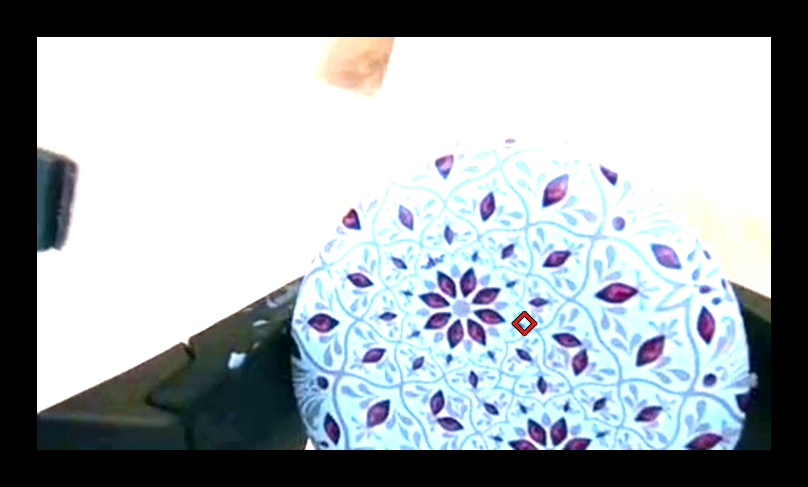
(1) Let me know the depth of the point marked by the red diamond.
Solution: The camera is 7.7cm from the point marked by the red diamond.
